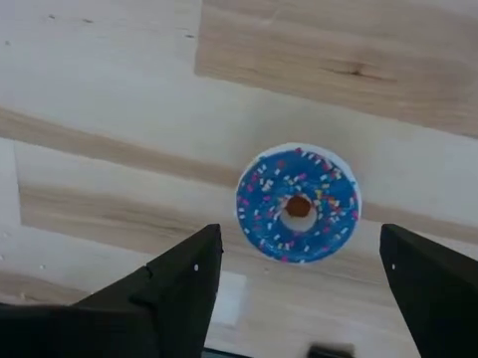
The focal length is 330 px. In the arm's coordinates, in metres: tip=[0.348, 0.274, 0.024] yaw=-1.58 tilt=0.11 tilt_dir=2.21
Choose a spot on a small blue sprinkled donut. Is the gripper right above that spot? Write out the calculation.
Small blue sprinkled donut: pixel (298, 205)
Going straight down, the gripper lands at: (302, 213)
Error right in the image ≈ -0.002 m
Error up in the image ≈ 0.003 m
Image right, in the arm's axes = (cos(yaw), sin(yaw)) = (cos(-1.58), sin(-1.58)) = (-0.009, -1.000)
Image up, in the arm's axes = (-sin(yaw), cos(yaw)) = (1.000, -0.009)
Move = error right × image right + error up × image up = -0.002 × (-0.009, -1.000) + 0.003 × (1.000, -0.009) = (0.003, 0.002) m
Target = tip + move = (0.348, 0.274) + (0.003, 0.002) = (0.351, 0.276) m
Distance to move = √(0.003² + 0.002²) = 0.004 m
Lined up (within 0.02 m)? 0.004 < 0.02, so yes
